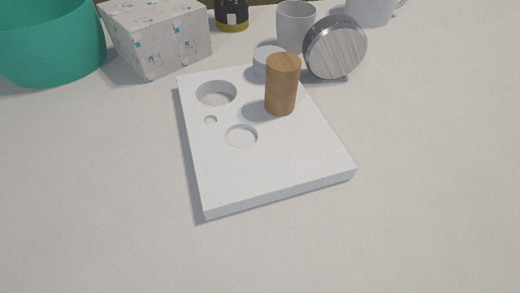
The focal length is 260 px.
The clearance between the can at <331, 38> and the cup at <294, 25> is 3.0 centimetres.
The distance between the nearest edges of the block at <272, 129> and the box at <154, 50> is 3.8 centimetres.
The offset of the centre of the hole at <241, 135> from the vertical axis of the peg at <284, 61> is 6.6 centimetres.
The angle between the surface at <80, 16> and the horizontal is 90 degrees.
